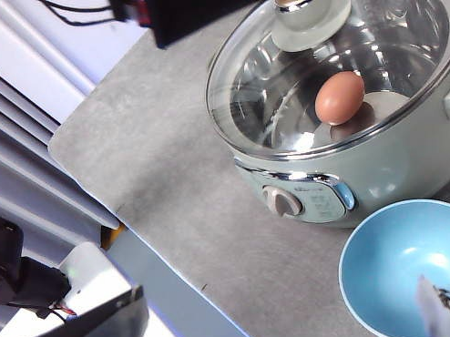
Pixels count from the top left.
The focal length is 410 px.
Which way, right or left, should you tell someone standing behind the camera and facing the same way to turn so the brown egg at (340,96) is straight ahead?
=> right
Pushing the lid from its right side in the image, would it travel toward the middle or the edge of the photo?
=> the middle
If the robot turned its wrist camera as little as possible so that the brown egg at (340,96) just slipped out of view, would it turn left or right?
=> left
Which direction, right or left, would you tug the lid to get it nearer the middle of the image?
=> left
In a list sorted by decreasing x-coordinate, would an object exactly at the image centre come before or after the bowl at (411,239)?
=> after
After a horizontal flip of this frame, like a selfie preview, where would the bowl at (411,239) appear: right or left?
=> left
